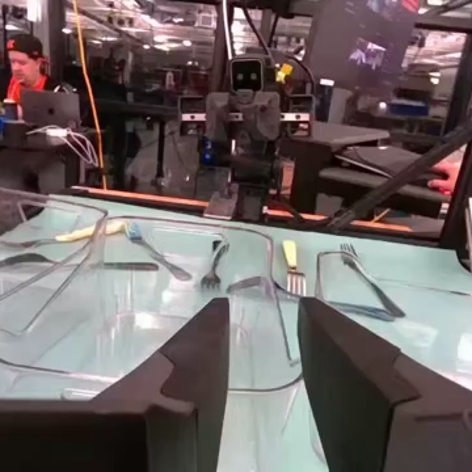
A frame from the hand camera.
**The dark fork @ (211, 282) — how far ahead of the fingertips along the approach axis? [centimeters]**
40.5 cm

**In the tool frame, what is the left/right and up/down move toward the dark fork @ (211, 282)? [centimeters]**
Left: 2.6 cm, then down: 18.5 cm

